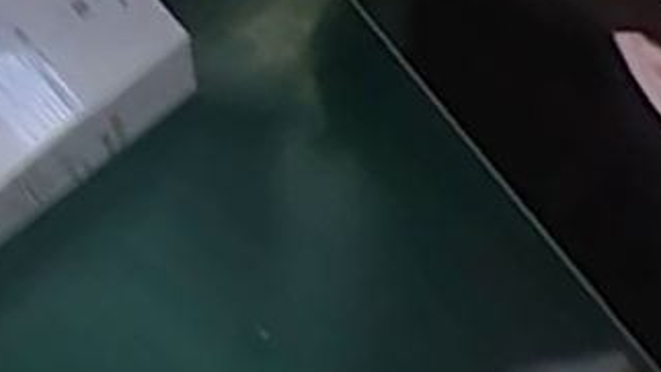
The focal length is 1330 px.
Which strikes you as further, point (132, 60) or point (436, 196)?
point (436, 196)

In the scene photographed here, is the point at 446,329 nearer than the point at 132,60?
No

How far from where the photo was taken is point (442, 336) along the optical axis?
0.65 meters

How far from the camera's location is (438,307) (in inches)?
25.58

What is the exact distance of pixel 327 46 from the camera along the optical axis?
0.60m

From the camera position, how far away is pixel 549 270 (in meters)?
0.65

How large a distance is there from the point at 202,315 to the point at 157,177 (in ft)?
0.24

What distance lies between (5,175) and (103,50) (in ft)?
0.20

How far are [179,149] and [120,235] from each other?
4.7 cm

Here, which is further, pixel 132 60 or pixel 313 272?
pixel 313 272

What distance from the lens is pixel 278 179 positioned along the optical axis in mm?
614

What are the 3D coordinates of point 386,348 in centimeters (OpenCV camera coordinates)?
(2.7, 7.9, 64.9)

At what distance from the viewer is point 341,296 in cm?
64.0

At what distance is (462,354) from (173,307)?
0.478ft

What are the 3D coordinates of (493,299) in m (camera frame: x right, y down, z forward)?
(0.080, 0.055, 0.654)

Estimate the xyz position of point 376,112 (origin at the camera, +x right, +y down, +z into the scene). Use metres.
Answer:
(0.021, -0.034, 0.619)

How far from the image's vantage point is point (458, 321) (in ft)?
2.14

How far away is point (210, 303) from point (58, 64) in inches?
6.36

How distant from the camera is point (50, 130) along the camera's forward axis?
49.6 cm

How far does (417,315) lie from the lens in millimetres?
648

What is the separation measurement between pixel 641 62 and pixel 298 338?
0.25 meters
